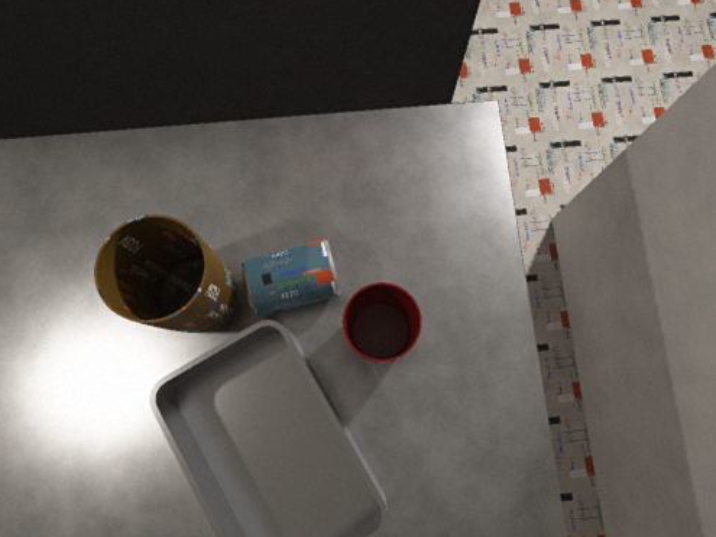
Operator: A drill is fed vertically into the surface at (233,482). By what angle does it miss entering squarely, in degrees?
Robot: 0 deg
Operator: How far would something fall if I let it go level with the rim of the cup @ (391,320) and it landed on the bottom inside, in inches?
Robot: 4 inches
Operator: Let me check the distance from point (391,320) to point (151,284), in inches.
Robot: 12 inches
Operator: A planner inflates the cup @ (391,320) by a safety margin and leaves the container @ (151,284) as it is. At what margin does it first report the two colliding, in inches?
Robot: 6 inches
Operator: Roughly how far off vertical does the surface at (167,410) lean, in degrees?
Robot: 1 deg
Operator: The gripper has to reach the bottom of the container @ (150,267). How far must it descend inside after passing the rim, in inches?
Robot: 7 inches
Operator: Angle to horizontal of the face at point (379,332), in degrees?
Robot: 0 deg
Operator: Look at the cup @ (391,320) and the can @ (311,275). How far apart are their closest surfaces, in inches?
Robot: 1 inch
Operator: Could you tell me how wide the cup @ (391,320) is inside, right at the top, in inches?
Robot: 3 inches
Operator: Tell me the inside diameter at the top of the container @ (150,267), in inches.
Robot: 4 inches
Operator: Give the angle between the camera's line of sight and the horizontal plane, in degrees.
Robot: 78 deg
